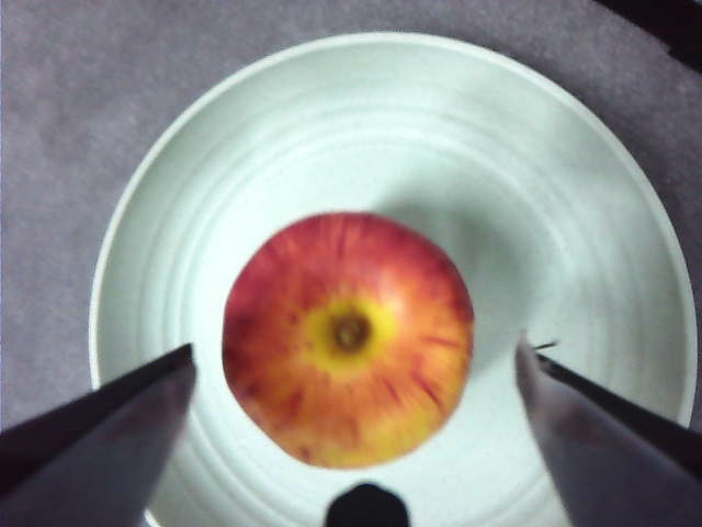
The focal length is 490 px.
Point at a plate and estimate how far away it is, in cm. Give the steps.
Pixel: (432, 132)
Opposite edges: (393, 33), (393, 490)
Size in pixels = 490 - 33 = 457 px
Actual size ≈ 15.8 cm
Distance from the camera = focal length · actual size / size in pixels = 490 · 15.8 / 457 = 16.9 cm
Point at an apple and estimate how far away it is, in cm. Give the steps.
Pixel: (347, 343)
Opposite edges: (348, 212), (348, 467)
Size in pixels = 467 - 212 = 255 px
Actual size ≈ 6.3 cm
Distance from the camera = focal length · actual size / size in pixels = 490 · 6.3 / 255 = 12.1 cm
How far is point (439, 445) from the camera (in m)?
0.18
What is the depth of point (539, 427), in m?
0.12
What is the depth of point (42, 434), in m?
0.08
